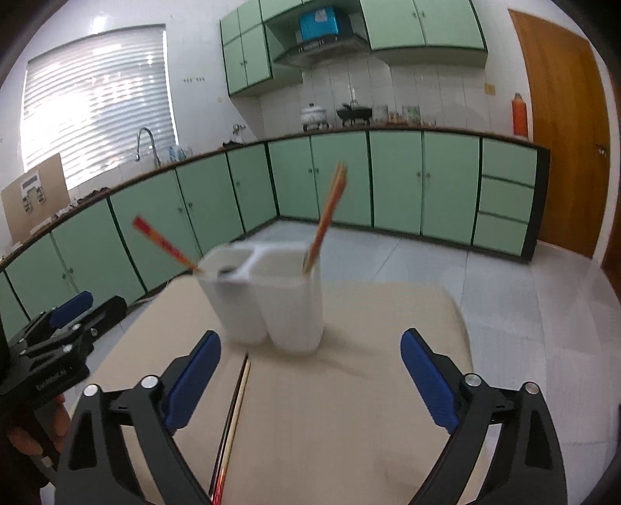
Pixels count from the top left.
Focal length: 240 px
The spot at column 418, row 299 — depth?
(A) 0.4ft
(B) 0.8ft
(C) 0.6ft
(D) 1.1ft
(D) 1.1ft

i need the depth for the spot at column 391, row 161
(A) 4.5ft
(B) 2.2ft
(A) 4.5ft

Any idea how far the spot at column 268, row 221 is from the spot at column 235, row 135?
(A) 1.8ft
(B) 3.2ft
(B) 3.2ft

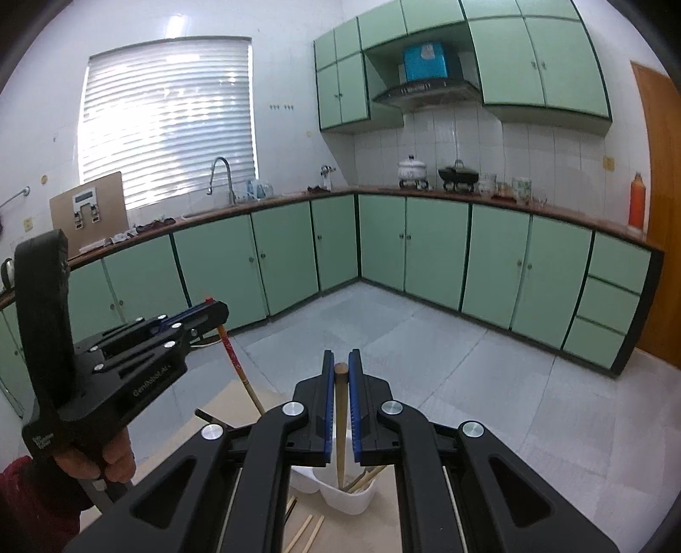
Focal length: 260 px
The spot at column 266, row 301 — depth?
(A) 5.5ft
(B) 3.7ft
(A) 5.5ft

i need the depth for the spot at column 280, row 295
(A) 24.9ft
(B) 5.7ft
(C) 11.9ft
(B) 5.7ft

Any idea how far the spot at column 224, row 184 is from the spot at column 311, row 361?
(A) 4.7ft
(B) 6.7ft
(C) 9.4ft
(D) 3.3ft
(A) 4.7ft

